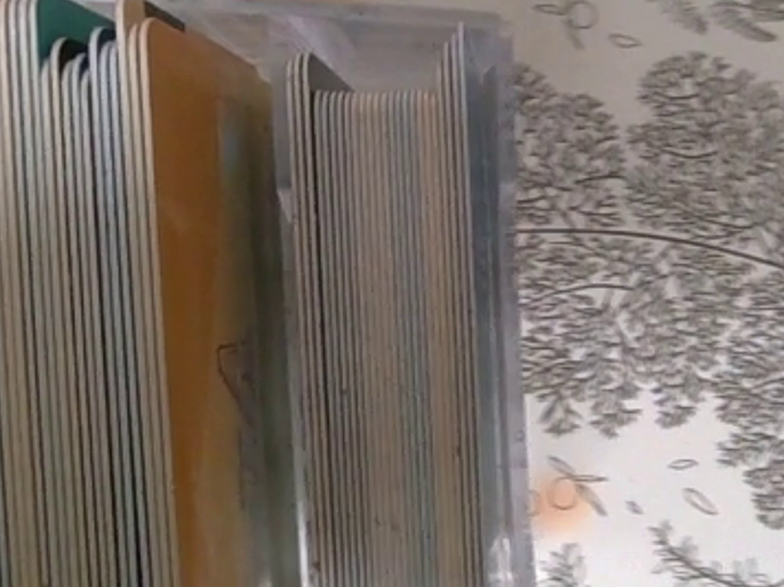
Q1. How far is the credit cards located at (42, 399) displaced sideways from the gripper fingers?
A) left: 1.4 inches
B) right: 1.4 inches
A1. A)

